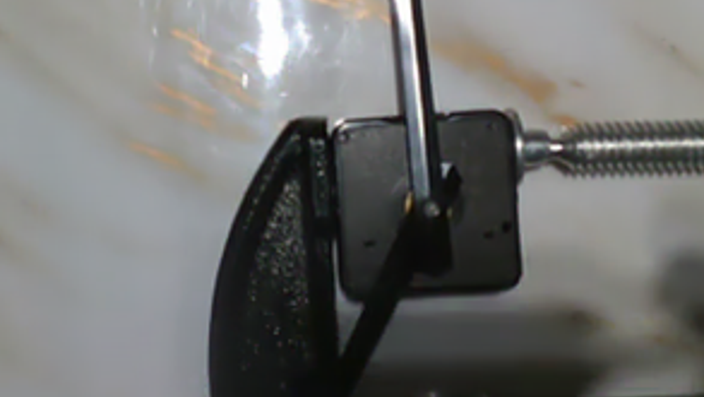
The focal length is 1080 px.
Q: What's the depth to point <227, 345>? Answer in mm. Number only.
A: 347
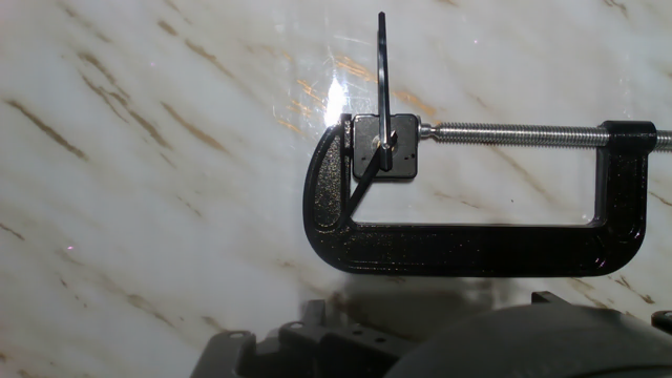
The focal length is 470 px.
Q: What's the depth to point <621, 230>? Answer in mm. Number only.
A: 413
